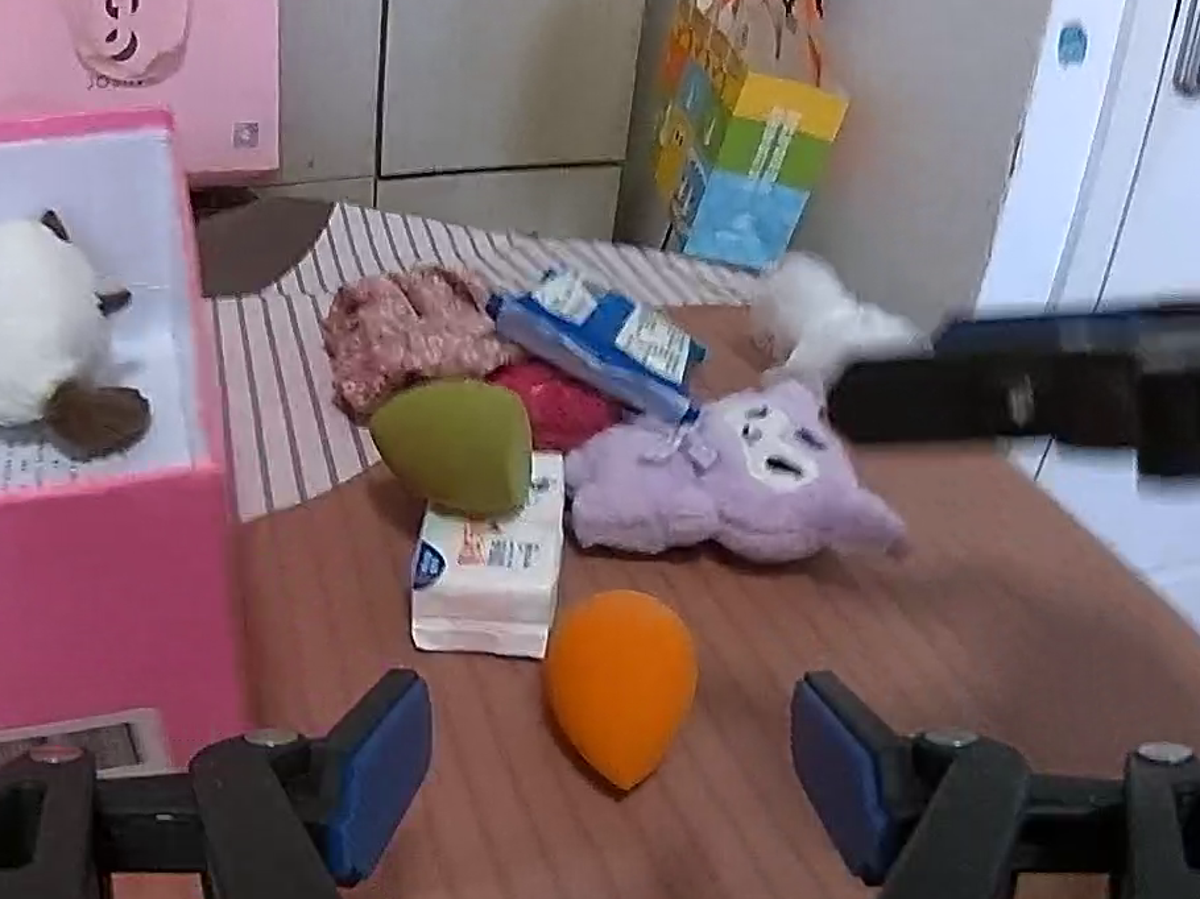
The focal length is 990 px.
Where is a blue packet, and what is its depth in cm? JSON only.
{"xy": [599, 335], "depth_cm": 37.7}
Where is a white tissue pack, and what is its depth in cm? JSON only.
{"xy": [489, 572], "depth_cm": 28.5}
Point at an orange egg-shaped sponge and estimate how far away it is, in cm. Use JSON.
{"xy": [621, 684], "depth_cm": 24.1}
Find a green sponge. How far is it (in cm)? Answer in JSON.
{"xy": [454, 447], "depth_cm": 29.7}
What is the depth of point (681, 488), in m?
0.327
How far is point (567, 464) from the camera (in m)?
0.345
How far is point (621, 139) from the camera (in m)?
1.281
